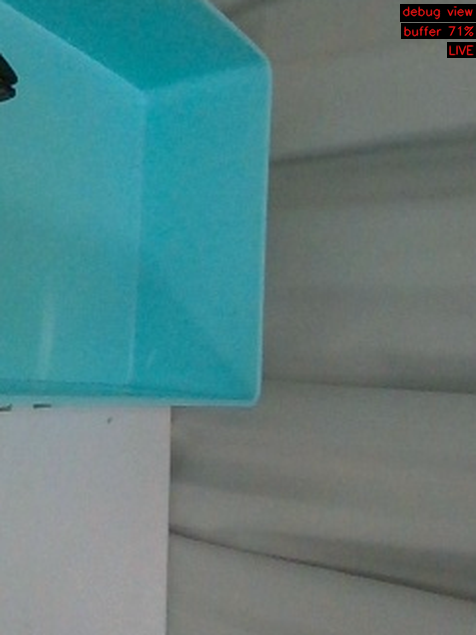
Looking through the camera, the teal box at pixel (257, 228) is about 53 cm away.
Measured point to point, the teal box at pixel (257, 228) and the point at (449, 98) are 15 cm apart.
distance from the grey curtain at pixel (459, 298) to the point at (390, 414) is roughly 9 cm
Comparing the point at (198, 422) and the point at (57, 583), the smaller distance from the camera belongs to the point at (57, 583).
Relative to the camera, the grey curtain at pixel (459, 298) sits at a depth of 51 cm.
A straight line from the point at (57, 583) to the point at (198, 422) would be 17 cm long.
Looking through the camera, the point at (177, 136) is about 57 cm away.
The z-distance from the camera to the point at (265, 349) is 59 cm.
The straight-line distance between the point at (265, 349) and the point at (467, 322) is 15 cm.
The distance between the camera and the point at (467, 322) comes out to 51 cm.
